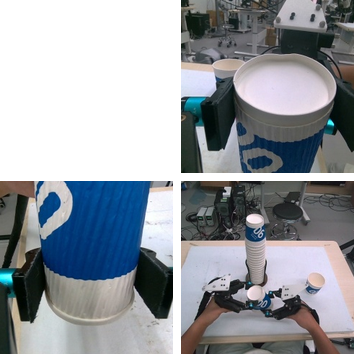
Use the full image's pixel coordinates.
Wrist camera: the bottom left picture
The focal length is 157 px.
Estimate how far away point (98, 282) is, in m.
0.081
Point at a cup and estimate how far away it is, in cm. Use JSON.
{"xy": [93, 235], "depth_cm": 7.2}
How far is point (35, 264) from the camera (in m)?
0.086
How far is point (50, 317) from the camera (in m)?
0.200
